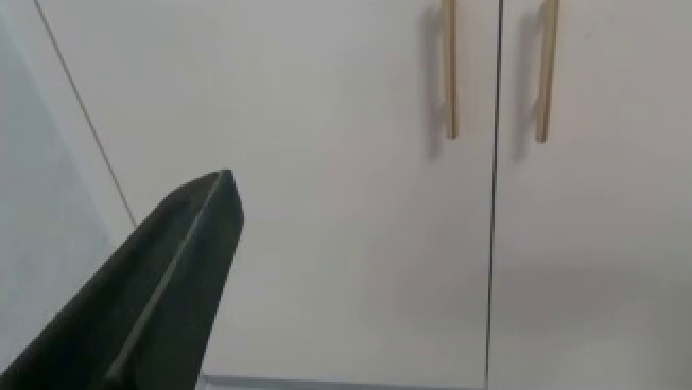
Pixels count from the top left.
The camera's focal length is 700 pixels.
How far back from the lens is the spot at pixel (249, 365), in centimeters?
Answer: Somewhere near 94.8 centimeters.
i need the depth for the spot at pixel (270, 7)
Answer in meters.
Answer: Maybe 0.584 meters.
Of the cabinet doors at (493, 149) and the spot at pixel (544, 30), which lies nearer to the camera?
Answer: I'd say the spot at pixel (544, 30).
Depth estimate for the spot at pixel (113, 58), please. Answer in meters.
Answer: Estimated at 0.650 meters.
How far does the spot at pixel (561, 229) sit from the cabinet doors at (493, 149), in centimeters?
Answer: Around 12.7 centimeters, point to point.
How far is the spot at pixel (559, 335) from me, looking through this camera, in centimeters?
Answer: I'd estimate 81.1 centimeters.
